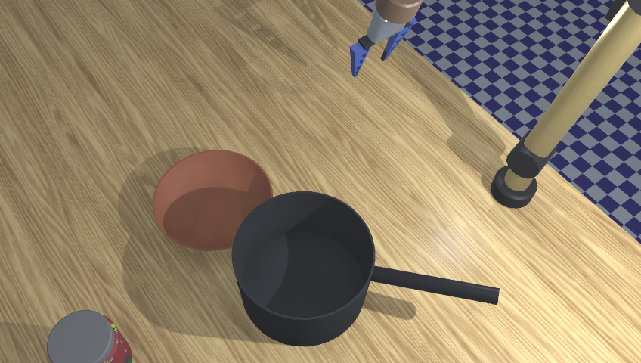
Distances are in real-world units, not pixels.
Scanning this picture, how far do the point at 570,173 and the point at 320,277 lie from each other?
1.299 m

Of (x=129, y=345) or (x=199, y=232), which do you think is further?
(x=199, y=232)

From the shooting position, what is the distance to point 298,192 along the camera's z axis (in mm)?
862

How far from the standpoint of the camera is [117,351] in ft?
2.500

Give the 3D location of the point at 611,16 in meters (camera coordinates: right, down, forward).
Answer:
(1.161, -0.658, 2.309)

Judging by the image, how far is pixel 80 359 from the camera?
2.390ft

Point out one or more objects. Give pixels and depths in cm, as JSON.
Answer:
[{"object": "bowl", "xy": [209, 198], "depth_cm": 98.2}]

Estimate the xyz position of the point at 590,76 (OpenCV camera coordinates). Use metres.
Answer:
(0.343, -0.134, 0.736)

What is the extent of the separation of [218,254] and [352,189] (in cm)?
25.5

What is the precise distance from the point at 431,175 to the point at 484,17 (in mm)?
1524

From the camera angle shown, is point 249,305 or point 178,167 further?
point 178,167

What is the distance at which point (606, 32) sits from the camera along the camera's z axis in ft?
2.278

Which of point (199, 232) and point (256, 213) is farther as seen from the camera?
point (199, 232)

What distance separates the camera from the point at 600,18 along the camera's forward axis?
2.339 meters

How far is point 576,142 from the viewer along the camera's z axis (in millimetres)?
1973

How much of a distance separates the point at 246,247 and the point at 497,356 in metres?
0.403

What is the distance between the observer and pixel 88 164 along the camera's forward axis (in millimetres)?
1020

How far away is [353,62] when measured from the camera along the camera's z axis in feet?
3.208
